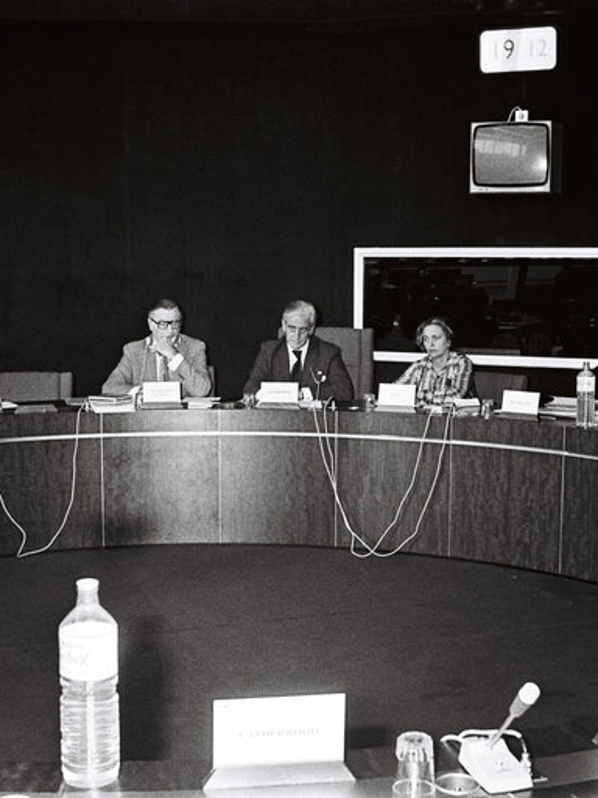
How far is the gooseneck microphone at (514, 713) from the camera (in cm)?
163.6
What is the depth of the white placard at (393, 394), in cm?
580.5
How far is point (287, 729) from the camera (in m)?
1.732
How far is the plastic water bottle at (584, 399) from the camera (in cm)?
523.8
